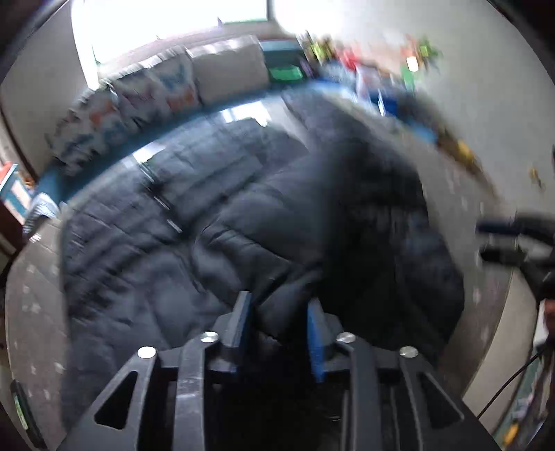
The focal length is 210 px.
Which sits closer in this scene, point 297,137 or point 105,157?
point 297,137

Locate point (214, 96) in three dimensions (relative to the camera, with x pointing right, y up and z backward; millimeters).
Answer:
(-537, 1200, -1415)

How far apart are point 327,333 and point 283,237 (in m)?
0.065

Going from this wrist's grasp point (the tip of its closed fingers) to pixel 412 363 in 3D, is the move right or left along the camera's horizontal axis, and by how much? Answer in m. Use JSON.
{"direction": "right", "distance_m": 0.047}

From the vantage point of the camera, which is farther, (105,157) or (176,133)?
(105,157)

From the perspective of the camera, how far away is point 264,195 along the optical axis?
0.153 m

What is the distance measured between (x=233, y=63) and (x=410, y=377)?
2.037 m

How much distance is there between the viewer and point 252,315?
0.096m

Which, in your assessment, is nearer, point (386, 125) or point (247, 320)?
point (247, 320)

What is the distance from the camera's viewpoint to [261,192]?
0.518 feet

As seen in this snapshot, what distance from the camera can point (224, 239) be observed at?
0.441 feet

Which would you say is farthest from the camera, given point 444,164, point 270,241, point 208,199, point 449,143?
point 449,143

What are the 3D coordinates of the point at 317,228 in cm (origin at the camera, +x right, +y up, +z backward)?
(2.4, 0.7, -13.2)

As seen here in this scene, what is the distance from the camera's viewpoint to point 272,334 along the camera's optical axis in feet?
0.310

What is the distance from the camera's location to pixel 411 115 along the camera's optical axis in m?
1.267

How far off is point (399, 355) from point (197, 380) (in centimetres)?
7.0

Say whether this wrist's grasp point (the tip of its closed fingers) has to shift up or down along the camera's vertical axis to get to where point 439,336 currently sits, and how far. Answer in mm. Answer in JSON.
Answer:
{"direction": "down", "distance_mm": 53}

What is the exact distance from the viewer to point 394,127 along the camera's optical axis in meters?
0.432

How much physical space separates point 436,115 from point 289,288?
191.9cm

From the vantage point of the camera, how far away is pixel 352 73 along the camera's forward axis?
1.318m

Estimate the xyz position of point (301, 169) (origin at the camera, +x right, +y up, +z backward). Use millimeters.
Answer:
(19, 61, -175)

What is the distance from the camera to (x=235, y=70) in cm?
135.3

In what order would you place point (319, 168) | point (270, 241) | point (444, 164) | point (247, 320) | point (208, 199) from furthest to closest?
point (444, 164), point (208, 199), point (319, 168), point (270, 241), point (247, 320)

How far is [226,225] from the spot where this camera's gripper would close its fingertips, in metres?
0.058

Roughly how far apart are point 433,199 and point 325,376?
34.9 cm

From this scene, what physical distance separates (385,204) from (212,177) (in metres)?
0.225

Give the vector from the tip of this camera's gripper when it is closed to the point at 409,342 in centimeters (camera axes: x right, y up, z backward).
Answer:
(10.9, -5.1, -0.7)
